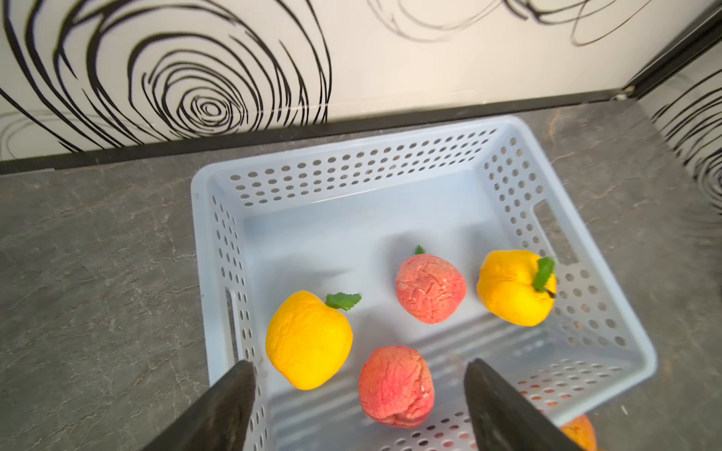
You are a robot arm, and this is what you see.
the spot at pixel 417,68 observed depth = 34 centimeters.
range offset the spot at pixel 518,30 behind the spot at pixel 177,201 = 6 centimeters.
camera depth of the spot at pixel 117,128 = 29 centimeters.
